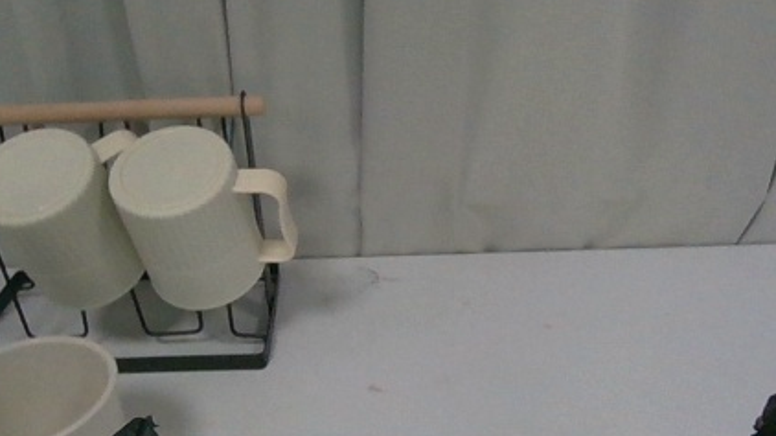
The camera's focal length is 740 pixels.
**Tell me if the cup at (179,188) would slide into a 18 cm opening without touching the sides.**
yes

